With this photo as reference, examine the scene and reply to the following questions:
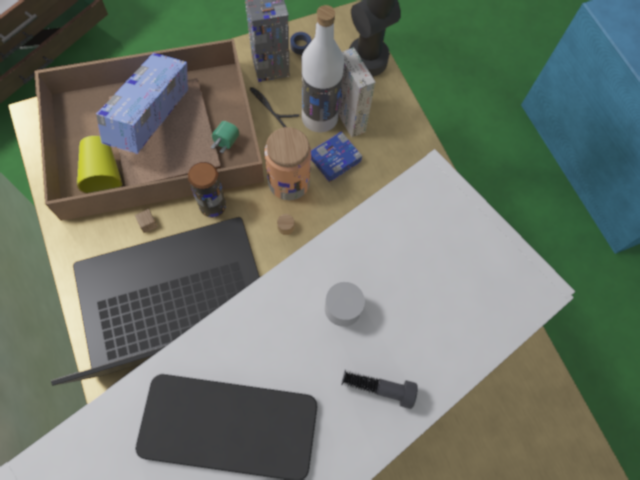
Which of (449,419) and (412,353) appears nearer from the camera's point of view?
(412,353)

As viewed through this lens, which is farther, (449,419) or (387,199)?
(449,419)

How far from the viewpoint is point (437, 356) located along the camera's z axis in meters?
0.563

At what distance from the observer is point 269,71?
1233 millimetres

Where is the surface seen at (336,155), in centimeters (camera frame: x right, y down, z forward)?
(3.3, -17.0, 116.9)

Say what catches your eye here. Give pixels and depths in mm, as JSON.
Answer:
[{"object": "cylinder", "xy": [285, 224], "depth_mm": 1107}, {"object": "box", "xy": [143, 103], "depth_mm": 1064}]

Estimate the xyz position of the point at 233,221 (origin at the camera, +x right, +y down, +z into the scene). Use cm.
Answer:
(-16.7, -3.6, 112.3)

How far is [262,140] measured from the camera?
120.5cm

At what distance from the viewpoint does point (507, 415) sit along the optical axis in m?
1.018

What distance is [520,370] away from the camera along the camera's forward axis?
1.047 meters

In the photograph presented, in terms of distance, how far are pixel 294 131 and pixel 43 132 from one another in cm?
48.9

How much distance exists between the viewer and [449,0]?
2.210m

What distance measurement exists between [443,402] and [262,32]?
0.828 m

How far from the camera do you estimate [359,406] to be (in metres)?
0.544

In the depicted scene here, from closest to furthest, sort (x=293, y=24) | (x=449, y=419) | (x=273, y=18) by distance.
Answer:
(x=449, y=419) → (x=273, y=18) → (x=293, y=24)

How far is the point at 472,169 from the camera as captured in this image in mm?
1942

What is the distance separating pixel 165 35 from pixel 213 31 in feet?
0.566

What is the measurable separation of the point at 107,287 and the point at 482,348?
740 millimetres
